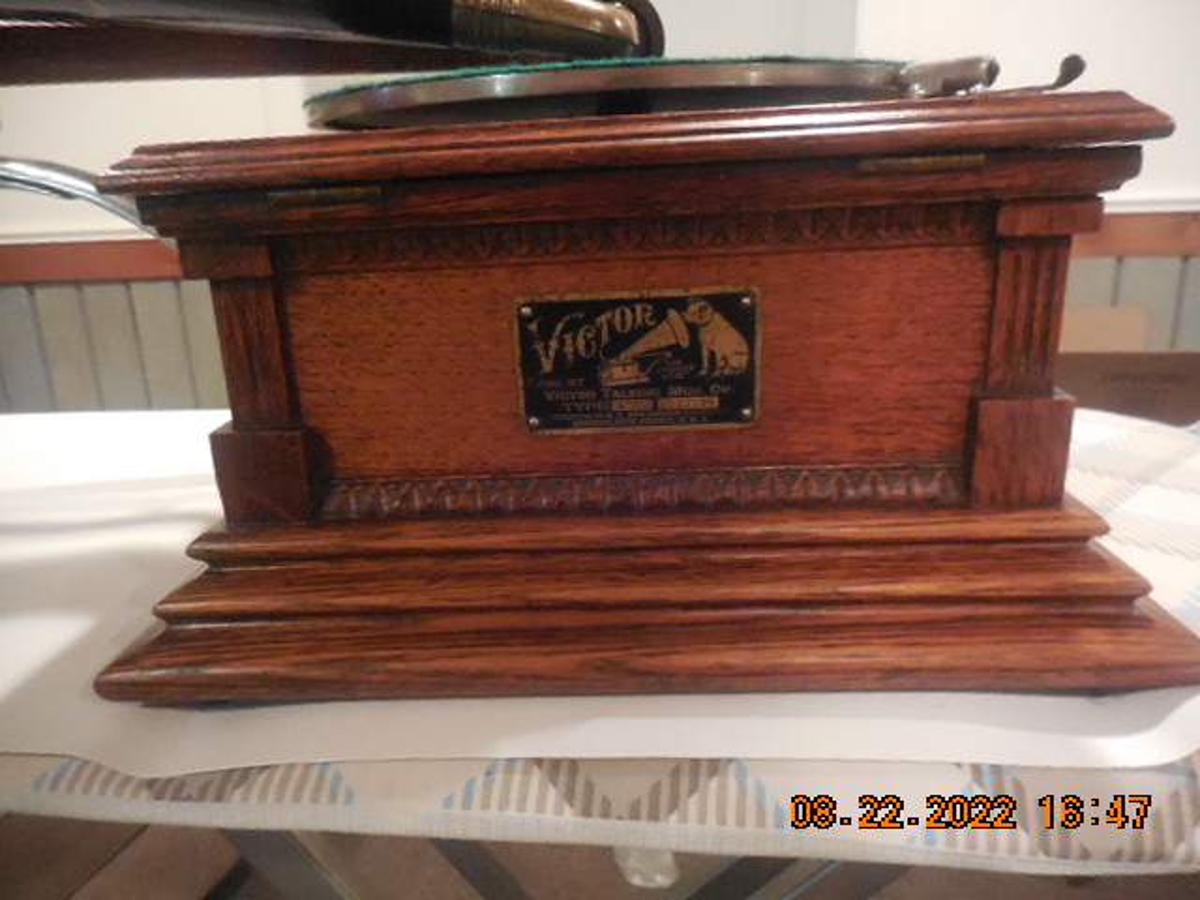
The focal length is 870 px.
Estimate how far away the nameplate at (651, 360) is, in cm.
34.3
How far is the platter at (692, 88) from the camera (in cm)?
46.9
